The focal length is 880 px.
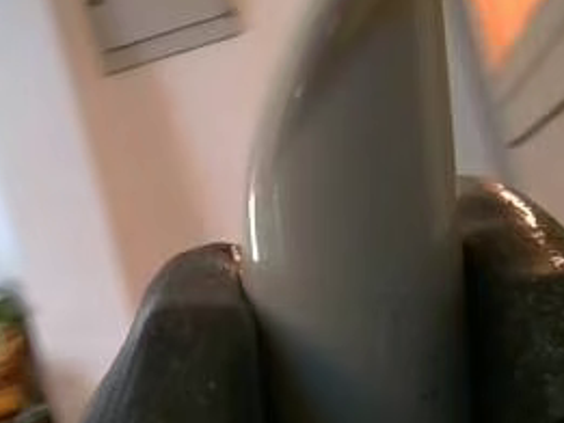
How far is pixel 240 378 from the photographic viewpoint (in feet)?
0.218

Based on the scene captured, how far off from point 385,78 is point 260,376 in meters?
0.026

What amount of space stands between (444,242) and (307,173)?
0.041ft

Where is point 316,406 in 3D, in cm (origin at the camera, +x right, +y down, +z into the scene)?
(0.3, 1.7, 7.3)

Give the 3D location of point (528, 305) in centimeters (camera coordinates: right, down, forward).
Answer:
(1.9, 0.7, 6.8)

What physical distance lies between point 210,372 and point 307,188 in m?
0.017

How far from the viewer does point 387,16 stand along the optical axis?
0.069 meters

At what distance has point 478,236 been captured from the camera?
0.075m

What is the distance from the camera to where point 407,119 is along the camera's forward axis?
72 mm

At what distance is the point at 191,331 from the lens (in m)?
0.069

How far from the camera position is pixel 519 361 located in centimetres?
6.6

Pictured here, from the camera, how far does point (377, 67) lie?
0.070 metres

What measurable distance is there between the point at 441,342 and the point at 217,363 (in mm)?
19

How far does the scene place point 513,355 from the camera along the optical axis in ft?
0.220

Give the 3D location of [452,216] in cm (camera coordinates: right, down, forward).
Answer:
(1.4, 0.1, 7.3)

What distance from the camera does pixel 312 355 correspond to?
0.072 meters
